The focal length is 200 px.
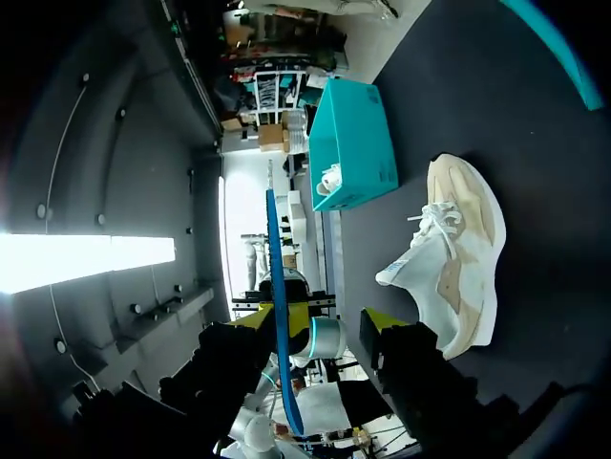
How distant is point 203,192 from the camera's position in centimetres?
449.3

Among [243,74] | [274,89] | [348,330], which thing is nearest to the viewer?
[348,330]

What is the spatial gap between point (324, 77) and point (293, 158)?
1.559 metres

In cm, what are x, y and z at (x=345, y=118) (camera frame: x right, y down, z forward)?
(5.9, -26.4, 39.4)

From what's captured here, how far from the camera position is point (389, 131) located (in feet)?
1.367

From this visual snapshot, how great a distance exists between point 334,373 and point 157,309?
3.082m

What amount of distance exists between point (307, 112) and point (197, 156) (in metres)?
4.508

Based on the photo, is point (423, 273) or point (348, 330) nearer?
point (423, 273)

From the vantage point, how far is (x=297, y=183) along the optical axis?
14.046ft

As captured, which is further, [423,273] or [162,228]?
[162,228]

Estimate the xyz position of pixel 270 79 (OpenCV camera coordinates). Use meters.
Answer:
(-0.792, -2.553, 2.497)

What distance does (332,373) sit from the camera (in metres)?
1.598

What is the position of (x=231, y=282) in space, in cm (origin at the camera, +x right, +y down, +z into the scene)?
(-225.4, 121.1, 473.6)

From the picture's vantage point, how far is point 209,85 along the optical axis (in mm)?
2882

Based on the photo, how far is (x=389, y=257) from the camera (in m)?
0.493

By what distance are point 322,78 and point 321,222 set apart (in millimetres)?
2768

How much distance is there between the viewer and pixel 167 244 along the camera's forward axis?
6.441 ft

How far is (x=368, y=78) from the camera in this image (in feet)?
6.039

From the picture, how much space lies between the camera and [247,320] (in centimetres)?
8.7

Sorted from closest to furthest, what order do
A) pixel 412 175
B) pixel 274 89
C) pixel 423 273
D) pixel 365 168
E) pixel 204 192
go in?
pixel 423 273, pixel 412 175, pixel 365 168, pixel 274 89, pixel 204 192

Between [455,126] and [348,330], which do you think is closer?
[455,126]

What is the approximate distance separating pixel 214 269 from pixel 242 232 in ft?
4.036

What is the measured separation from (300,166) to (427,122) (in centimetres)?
342.1
